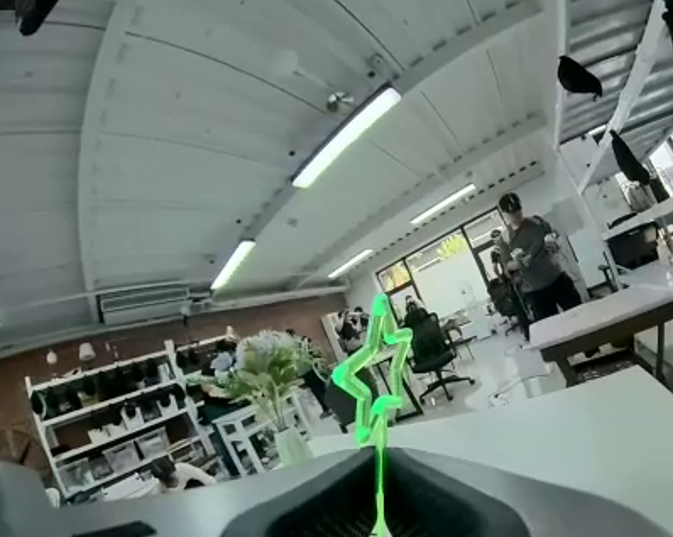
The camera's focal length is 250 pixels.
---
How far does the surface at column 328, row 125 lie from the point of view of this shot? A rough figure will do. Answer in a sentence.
The surface at column 328, row 125 has a depth from the camera of 3.1m.

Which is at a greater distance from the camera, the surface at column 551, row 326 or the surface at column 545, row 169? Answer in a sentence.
Of the surface at column 551, row 326 and the surface at column 545, row 169, the camera is farther from the surface at column 545, row 169.

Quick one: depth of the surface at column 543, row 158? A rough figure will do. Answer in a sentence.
Measured from the camera, the surface at column 543, row 158 is 5.1m away.

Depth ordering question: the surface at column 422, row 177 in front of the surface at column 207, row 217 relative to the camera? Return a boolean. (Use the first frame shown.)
False

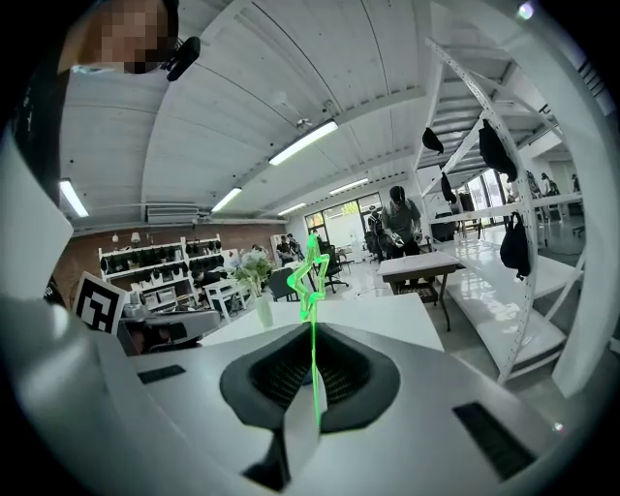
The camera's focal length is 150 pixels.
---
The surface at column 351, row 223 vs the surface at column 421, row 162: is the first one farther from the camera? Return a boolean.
True

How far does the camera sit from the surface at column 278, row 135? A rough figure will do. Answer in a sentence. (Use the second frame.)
Along the camera's viewing axis, the surface at column 278, row 135 is 2.6m out.

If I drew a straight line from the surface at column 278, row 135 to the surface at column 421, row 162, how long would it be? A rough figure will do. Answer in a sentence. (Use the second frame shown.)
As the crow flies, the surface at column 278, row 135 to the surface at column 421, row 162 is 2.9m.

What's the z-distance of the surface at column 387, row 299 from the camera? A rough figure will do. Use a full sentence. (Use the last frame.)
The distance from the camera to the surface at column 387, row 299 comes out to 0.7m.

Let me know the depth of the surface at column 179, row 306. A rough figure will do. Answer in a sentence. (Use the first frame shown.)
In camera coordinates, the surface at column 179, row 306 has a depth of 5.3m.

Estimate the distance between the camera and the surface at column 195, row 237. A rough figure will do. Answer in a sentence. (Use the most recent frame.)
The distance from the camera to the surface at column 195, row 237 is 4.6m.

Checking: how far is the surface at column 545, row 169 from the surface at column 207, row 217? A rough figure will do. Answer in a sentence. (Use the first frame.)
The distance from the surface at column 545, row 169 to the surface at column 207, row 217 is 7.3m.

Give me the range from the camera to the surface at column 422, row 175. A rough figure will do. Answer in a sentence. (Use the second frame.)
From the lens, the surface at column 422, row 175 is about 5.2m away.

